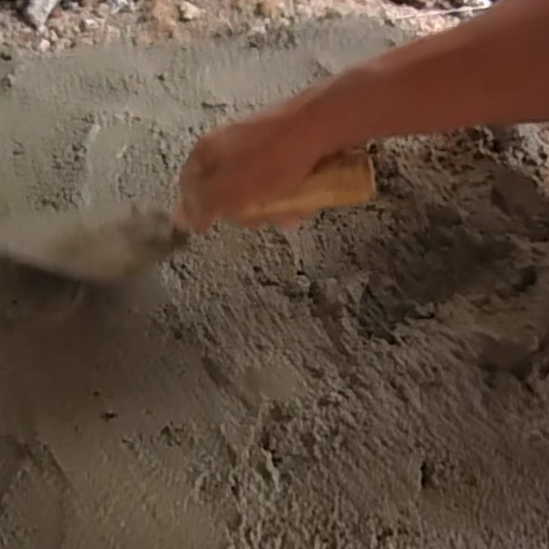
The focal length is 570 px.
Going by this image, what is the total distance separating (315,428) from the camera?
1.389ft

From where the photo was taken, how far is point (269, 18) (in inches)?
27.42

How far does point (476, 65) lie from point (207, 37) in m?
0.458

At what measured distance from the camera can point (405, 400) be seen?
17.35 inches

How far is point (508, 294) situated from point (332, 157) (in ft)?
0.648

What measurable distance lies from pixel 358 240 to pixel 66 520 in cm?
31.5

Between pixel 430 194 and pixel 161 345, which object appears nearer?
pixel 161 345

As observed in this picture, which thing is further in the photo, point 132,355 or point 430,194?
point 430,194

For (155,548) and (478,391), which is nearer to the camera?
(155,548)

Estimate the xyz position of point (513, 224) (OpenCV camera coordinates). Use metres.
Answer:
(0.200, -0.045, 0.525)

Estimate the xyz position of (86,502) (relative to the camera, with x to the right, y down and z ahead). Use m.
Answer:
(-0.128, 0.153, 0.387)

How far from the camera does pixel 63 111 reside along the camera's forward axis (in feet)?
1.800

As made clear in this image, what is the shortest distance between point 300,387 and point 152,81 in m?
0.355

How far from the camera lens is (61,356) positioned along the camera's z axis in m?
0.428

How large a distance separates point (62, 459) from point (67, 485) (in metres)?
0.017

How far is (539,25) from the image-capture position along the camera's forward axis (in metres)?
0.294

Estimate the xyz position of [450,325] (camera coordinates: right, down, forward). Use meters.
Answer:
(0.128, 0.036, 0.462)

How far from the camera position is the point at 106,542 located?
14.90 inches

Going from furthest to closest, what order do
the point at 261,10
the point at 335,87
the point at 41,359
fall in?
the point at 261,10 → the point at 41,359 → the point at 335,87

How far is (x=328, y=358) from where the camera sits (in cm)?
44.6

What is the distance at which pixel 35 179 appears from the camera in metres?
0.504

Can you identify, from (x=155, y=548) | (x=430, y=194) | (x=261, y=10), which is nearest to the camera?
(x=155, y=548)

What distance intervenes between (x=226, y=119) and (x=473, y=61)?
0.302 meters
